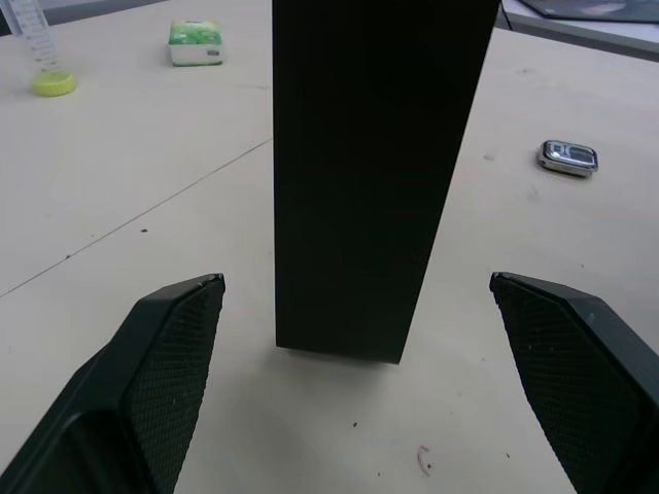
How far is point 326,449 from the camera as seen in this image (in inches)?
6.42

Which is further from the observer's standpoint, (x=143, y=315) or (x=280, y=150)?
(x=280, y=150)

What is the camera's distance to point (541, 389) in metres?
0.08

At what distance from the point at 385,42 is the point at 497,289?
0.215ft

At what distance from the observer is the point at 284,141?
11.4cm

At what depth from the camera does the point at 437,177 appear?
114 millimetres

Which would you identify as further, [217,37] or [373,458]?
[217,37]

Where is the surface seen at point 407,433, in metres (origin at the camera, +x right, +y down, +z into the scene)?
(0.035, 0.077, 0.169)

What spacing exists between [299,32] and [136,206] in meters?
0.22

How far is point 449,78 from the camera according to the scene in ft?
0.32

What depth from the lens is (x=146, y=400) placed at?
61 millimetres

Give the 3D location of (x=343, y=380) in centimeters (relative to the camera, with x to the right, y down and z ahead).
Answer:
(0.8, 6.0, 18.6)

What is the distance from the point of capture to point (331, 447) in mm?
164

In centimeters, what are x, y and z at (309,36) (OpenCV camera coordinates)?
(-0.4, -5.1, 9.7)

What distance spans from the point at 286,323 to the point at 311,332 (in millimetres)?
11

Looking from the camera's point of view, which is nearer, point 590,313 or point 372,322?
point 590,313

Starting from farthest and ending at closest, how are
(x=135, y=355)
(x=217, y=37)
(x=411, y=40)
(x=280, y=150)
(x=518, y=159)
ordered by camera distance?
(x=217, y=37)
(x=518, y=159)
(x=280, y=150)
(x=411, y=40)
(x=135, y=355)

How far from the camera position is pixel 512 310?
0.09m

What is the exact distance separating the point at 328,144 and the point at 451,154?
3.4 centimetres

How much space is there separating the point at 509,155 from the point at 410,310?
0.827ft

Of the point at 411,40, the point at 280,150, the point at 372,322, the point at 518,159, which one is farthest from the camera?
the point at 518,159

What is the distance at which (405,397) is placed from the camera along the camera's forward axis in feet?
0.59

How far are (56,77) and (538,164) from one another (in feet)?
1.47
